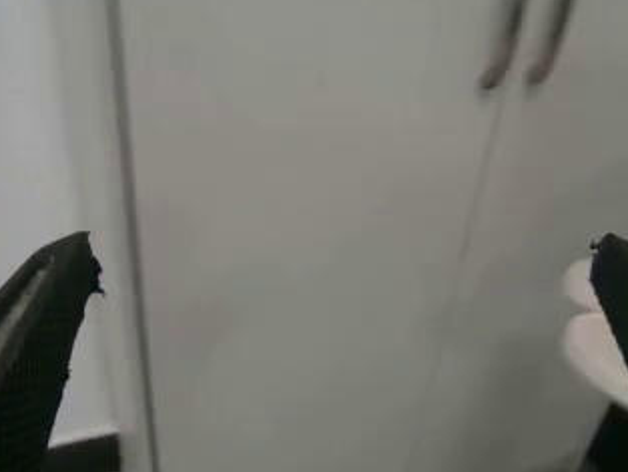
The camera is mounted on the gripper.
Prompt: Quick one: the cabinet at pixel <318, 209> nearer the lens than the spot at <183, 91>?
A) Yes
B) No
Response: B

Prompt: From the camera, how far is the spot at <223, 238>?
A) 320 millimetres
B) 181 millimetres
Response: A

Prompt: What's the depth of the spot at <388, 290> in this frame?
A) 395 millimetres
B) 214 millimetres
Response: A

Prompt: Which one is deeper in the image, the spot at <404, 15> or the spot at <406, 233>?
A) the spot at <404, 15>
B) the spot at <406, 233>
Response: B

Prompt: How far away from the viewer does the spot at <326, 137> sit?
A) 1019 millimetres
B) 317 millimetres
C) 568 millimetres
D) 176 millimetres
Response: B

Prompt: How far does the spot at <213, 217> lie from the point of view of this shot?
A) 473 millimetres
B) 311 millimetres
Response: B

Prompt: How far is the spot at <388, 290> located from the cabinet at pixel <318, 209>?
A) 85 millimetres
B) 286 millimetres
C) 156 millimetres
Response: A

